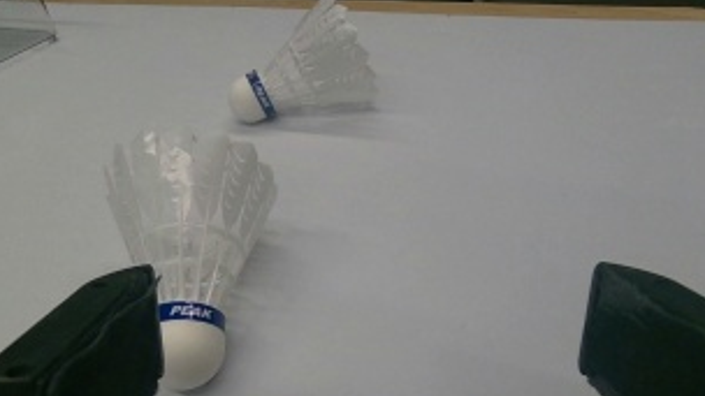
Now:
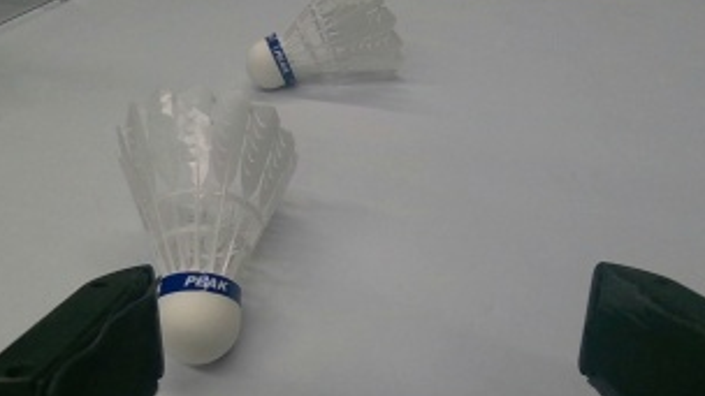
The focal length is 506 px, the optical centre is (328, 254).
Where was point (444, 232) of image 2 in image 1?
[418, 255]
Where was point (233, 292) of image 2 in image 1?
[217, 320]
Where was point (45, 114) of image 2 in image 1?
[34, 153]
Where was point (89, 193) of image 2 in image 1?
[78, 228]
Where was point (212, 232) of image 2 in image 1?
[196, 263]
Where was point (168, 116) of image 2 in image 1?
[151, 156]
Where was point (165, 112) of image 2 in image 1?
[149, 151]
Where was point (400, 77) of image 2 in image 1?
[376, 108]
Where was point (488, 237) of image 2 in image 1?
[460, 258]
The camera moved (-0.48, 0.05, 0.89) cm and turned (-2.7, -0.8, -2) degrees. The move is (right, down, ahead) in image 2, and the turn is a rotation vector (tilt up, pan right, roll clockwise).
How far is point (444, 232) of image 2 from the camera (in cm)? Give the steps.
Same point in image 1: (418, 255)
Lens distortion: small
Corrected for the turn = (418, 255) rotated by (2.7, 0.8, 2) degrees = (426, 234)
Parallax in x = 426 − 444 = -18 px
Pixels from centre = 426 − 328 = 98 px
Depth = (focal length × move right − pixels from centre × move ahead) ÷ parallax = (506 × (-0.48) − 98 × 0.89) ÷ (-18) = (-242.88 − 87.22) ÷ (-18) = -330.1 ÷ (-18) = 18.3 cm
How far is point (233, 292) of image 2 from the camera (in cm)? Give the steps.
Same point in image 1: (217, 320)
Lens distortion: small
Corrected for the turn = (217, 320) rotated by (2.7, 0.8, 2) degrees = (223, 292)
Parallax in x = 223 − 233 = -10 px
Pixels from centre = 223 − 328 = -105 px
Depth = (focal length × move right − pixels from centre × move ahead) ÷ parallax = (506 × (-0.48) − (-105) × 0.89) ÷ (-10) = (-242.88 − (-93.45)) ÷ (-10) = -149.43 ÷ (-10) = 14.9 cm
